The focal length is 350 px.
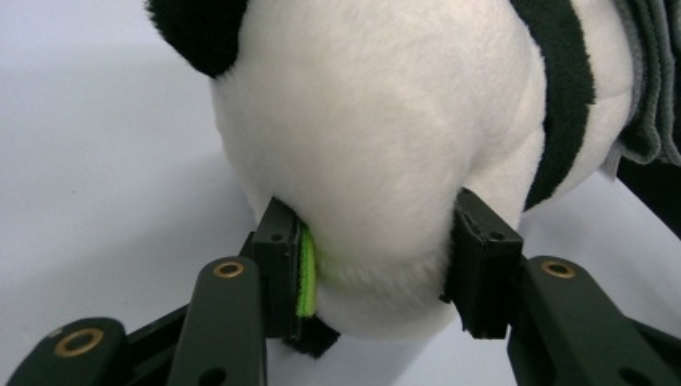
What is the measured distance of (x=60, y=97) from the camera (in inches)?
5.71

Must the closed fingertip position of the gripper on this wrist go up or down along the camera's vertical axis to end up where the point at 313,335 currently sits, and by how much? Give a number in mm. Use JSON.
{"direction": "down", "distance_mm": 50}

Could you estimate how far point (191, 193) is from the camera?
151mm

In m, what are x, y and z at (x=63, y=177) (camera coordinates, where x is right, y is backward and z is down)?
(-0.104, -0.129, -0.006)

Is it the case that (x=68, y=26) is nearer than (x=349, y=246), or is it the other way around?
(x=349, y=246)

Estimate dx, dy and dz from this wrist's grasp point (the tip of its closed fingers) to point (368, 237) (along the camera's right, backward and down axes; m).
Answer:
(-0.003, 0.032, 0.003)

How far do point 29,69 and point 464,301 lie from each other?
0.19 metres

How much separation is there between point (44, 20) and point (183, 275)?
13.9 centimetres

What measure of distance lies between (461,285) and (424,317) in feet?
0.06

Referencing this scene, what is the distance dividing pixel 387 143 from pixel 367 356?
10.4 cm

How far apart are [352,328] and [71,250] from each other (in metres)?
0.10

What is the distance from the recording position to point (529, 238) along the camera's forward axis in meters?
0.26

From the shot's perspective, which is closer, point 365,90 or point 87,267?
point 365,90

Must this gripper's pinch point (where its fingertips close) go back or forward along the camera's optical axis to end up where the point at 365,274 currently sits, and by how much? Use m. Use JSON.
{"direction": "back", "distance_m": 0.026}

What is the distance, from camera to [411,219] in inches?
3.12

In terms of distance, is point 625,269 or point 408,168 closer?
point 408,168

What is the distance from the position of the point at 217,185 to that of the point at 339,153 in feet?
0.30

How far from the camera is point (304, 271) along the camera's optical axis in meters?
0.09

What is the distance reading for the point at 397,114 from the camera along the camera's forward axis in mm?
86

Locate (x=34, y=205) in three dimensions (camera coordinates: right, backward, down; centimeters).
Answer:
(-10.6, -12.0, 0.4)

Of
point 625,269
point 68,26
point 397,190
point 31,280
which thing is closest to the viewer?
point 397,190

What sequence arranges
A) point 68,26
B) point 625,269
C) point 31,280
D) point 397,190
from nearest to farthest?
point 397,190, point 31,280, point 68,26, point 625,269

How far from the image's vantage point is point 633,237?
36.1 cm

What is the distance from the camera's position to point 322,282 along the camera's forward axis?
0.311 feet

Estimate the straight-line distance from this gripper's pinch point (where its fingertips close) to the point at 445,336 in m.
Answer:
0.10

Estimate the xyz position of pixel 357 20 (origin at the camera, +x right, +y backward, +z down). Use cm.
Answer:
(0.4, -8.1, -4.1)

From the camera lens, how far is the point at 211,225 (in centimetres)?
14.8
